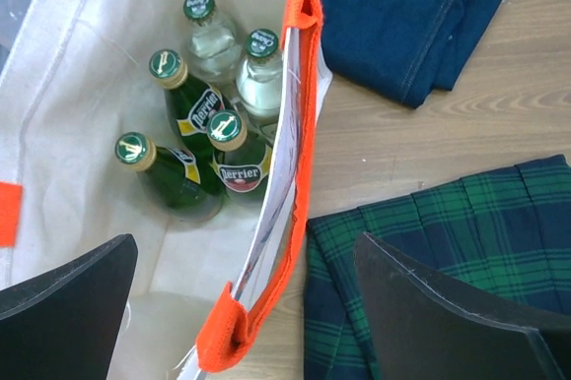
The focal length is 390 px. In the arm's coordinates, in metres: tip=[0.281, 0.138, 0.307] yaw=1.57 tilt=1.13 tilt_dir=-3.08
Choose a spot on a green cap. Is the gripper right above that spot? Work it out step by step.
Green cap: at (199, 4)
Going straight down, the gripper lands at: (262, 256)
Offset right in the picture: about -0.058 m
Offset up in the picture: about 0.215 m
Picture right, in the arm's axes = (cos(yaw), sin(yaw)) = (cos(1.57), sin(1.57)) = (0.001, 1.000)
Picture up, in the arm's axes = (-sin(yaw), cos(yaw)) = (-1.000, 0.001)
Move = offset right * picture right + offset up * picture up = -0.058 * (0.001, 1.000) + 0.215 * (-1.000, 0.001) = (-0.215, -0.058) m
Goal = tip + move = (0.281, 0.138) + (-0.215, -0.058) = (0.066, 0.080) m
Length of the move = sqrt((-0.215)^2 + (-0.058)^2) = 0.223 m
Lined up (within 0.02 m)? 0.223 >= 0.02, so no
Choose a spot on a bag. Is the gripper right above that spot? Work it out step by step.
Bag: at (45, 195)
Going straight down, the gripper lands at: (262, 256)
Offset right in the picture: about -0.155 m
Offset up in the picture: about 0.049 m
Picture right, in the arm's axes = (cos(yaw), sin(yaw)) = (cos(1.57), sin(1.57)) = (0.001, 1.000)
Picture up, in the arm's axes = (-sin(yaw), cos(yaw)) = (-1.000, 0.001)
Move = offset right * picture right + offset up * picture up = -0.155 * (0.001, 1.000) + 0.049 * (-1.000, 0.001) = (-0.049, -0.155) m
Goal = tip + move = (0.281, 0.138) + (-0.049, -0.155) = (0.232, -0.017) m
Length of the move = sqrt((-0.049)^2 + (-0.155)^2) = 0.163 m
Lined up (within 0.02 m)? 0.163 >= 0.02, so no
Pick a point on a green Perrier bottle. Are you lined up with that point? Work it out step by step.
Green Perrier bottle: at (192, 99)
Going straight down, the gripper lands at: (262, 256)
Offset right in the picture: about -0.070 m
Offset up in the picture: about 0.142 m
Picture right, in the arm's axes = (cos(yaw), sin(yaw)) = (cos(1.57), sin(1.57)) = (0.001, 1.000)
Picture up, in the arm's axes = (-sin(yaw), cos(yaw)) = (-1.000, 0.001)
Move = offset right * picture right + offset up * picture up = -0.070 * (0.001, 1.000) + 0.142 * (-1.000, 0.001) = (-0.142, -0.070) m
Goal = tip + move = (0.281, 0.138) + (-0.142, -0.070) = (0.139, 0.068) m
Length of the move = sqrt((-0.142)^2 + (-0.070)^2) = 0.158 m
Lined up (within 0.02 m)? 0.158 >= 0.02, so no
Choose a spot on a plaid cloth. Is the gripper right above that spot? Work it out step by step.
Plaid cloth: at (493, 229)
Going straight down, the gripper lands at: (262, 256)
Offset right in the picture: about 0.204 m
Offset up in the picture: about 0.039 m
Picture right, in the arm's axes = (cos(yaw), sin(yaw)) = (cos(1.57), sin(1.57)) = (0.001, 1.000)
Picture up, in the arm's axes = (-sin(yaw), cos(yaw)) = (-1.000, 0.001)
Move = offset right * picture right + offset up * picture up = 0.204 * (0.001, 1.000) + 0.039 * (-1.000, 0.001) = (-0.039, 0.204) m
Goal = tip + move = (0.281, 0.138) + (-0.039, 0.204) = (0.242, 0.342) m
Length of the move = sqrt((-0.039)^2 + 0.204^2) = 0.208 m
Lined up (within 0.02 m)? 0.208 >= 0.02, so no
